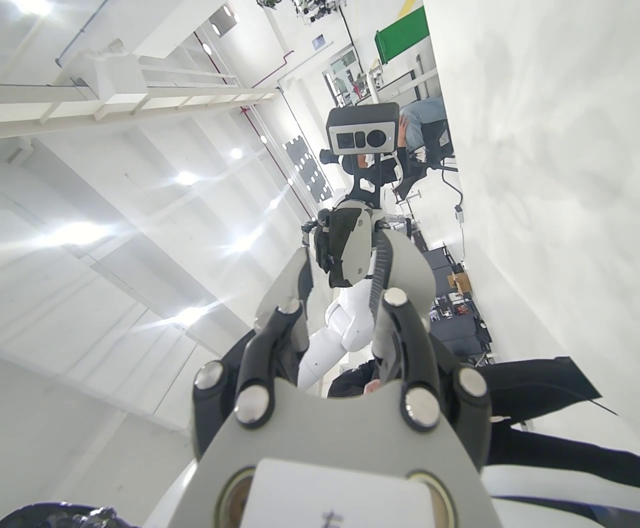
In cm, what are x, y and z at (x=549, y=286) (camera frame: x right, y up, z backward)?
(20.9, -3.9, -22.2)

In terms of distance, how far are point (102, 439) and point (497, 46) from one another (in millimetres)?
5790

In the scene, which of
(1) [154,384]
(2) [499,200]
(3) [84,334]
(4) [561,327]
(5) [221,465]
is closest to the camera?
(5) [221,465]

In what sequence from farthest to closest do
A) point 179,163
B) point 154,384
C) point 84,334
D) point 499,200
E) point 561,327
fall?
point 179,163, point 154,384, point 84,334, point 499,200, point 561,327

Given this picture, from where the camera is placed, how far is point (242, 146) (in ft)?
20.43

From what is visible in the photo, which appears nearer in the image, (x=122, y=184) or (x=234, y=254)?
(x=122, y=184)

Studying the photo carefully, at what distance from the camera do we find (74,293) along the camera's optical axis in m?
3.61

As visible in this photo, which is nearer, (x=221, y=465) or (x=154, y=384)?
(x=221, y=465)

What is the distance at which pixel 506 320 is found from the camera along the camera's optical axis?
9.318ft

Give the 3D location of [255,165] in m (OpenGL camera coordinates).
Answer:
(-2.421, 2.354, -6.436)

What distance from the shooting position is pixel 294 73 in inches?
240.19

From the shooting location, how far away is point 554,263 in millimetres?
200

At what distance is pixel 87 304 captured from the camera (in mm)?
3693

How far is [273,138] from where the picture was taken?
280.23 inches

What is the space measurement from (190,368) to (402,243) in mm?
6096

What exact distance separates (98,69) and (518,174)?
5943mm

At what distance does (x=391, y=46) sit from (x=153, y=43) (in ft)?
15.09

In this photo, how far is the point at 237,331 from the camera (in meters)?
5.59

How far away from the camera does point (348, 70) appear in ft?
18.33

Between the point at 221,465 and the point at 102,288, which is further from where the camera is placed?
the point at 102,288

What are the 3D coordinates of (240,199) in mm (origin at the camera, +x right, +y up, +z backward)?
(-2600, 1239, -5831)

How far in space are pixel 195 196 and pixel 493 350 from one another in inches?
270.19

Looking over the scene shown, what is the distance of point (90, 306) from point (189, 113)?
446.6cm
